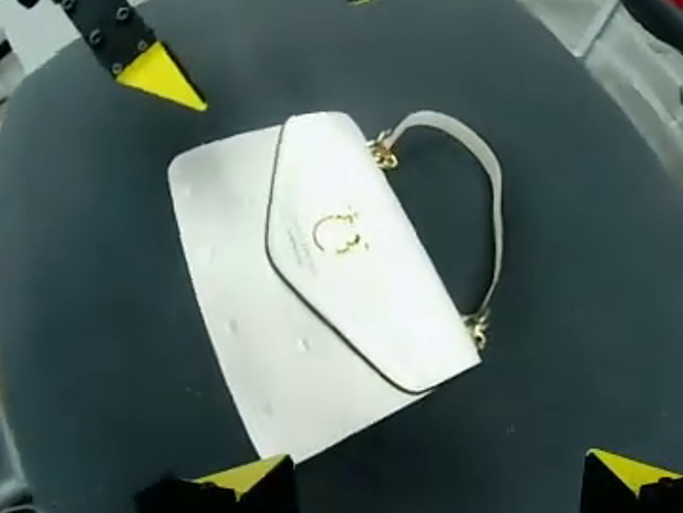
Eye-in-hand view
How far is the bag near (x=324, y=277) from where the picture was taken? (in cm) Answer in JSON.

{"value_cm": 21.3}

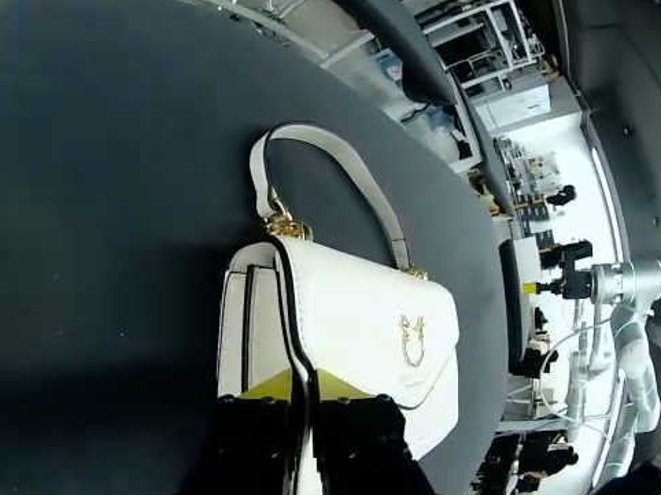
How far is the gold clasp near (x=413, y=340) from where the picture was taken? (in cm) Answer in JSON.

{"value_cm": 18.8}

